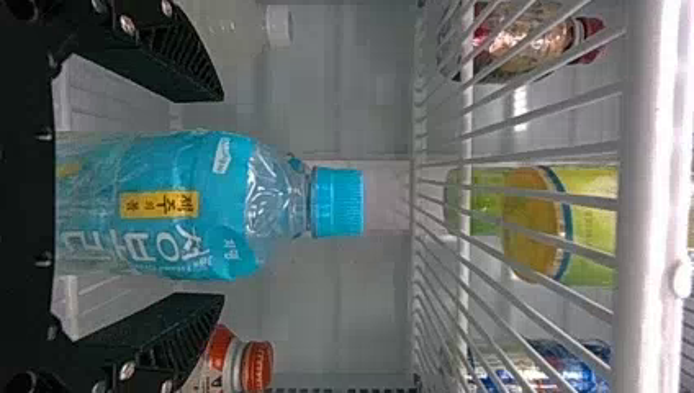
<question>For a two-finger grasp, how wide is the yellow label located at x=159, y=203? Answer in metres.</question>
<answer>0.010 metres</answer>
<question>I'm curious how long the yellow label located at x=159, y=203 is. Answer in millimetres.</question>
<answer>29 millimetres</answer>
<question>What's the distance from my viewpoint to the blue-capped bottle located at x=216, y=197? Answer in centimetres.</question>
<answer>13.3 centimetres</answer>
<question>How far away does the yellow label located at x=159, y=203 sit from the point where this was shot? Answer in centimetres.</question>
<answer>13.1 centimetres</answer>
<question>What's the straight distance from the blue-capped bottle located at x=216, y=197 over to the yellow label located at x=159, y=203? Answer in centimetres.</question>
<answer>2.1 centimetres</answer>
